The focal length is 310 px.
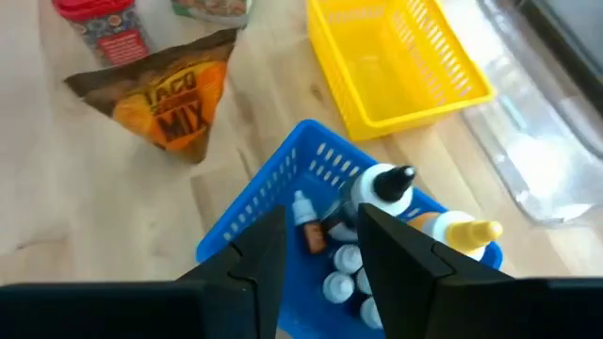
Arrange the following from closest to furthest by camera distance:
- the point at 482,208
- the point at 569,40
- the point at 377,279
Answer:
the point at 377,279
the point at 482,208
the point at 569,40

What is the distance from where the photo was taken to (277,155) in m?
0.19

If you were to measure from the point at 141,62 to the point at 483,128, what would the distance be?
0.29m

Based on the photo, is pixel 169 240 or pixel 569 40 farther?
pixel 569 40

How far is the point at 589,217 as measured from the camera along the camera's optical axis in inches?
10.55

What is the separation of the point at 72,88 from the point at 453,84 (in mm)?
264

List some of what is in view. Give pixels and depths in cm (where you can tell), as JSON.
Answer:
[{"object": "taco mix packet", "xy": [165, 104], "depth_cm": 18.9}, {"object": "yellow basket", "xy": [400, 60], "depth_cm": 30.2}, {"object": "red-lidded jar", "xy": [99, 24], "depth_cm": 20.0}, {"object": "blue basket", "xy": [274, 201]}]

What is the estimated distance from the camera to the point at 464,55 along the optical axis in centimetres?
24.3

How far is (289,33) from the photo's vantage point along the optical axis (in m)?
0.30

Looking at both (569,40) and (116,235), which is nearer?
(116,235)

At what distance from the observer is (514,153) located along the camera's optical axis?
28.3 cm

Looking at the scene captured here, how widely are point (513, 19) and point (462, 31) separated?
7.3 cm

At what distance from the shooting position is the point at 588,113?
1.020 ft

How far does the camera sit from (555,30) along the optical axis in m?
0.33

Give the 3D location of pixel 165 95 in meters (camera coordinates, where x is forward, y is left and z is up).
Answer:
(0.183, 0.080, 0.044)

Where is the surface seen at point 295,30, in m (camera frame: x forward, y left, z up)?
(0.305, 0.004, 0.137)

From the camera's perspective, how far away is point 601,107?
0.31 meters

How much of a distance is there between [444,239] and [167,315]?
0.457 feet
